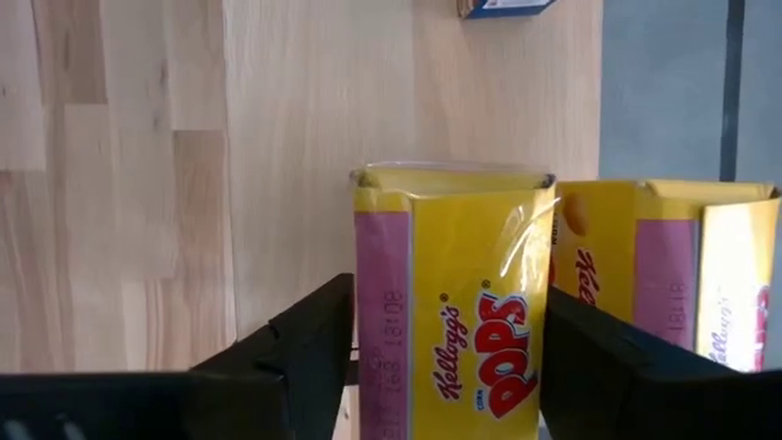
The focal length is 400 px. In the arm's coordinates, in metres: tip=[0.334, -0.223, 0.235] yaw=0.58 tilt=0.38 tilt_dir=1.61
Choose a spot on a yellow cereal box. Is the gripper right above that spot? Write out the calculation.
Yellow cereal box: pixel (455, 221)
Where the gripper would land: (437, 287)
Error right in the picture ≈ -0.006 m (as if seen from straight overhead; perspective puts the point's pixel right of the landing spot)
Error up in the picture ≈ 0.020 m
Picture right, in the arm's axes = (cos(yaw), sin(yaw)) = (cos(0.58), sin(0.58)) = (0.836, 0.548)
Picture up, in the arm's axes = (-sin(yaw), cos(yaw)) = (-0.548, 0.836)
Move = error right × picture right + error up × picture up = -0.006 × (0.836, 0.548) + 0.020 × (-0.548, 0.836) = (-0.016, 0.013) m
New position = tip + move = (0.334, -0.223) + (-0.016, 0.013) = (0.318, -0.210) m
Distance to move = √((-0.016)² + 0.013²) = 0.021 m
Lined up (within 0.02 m)? 0.021 ≥ 0.02, so no
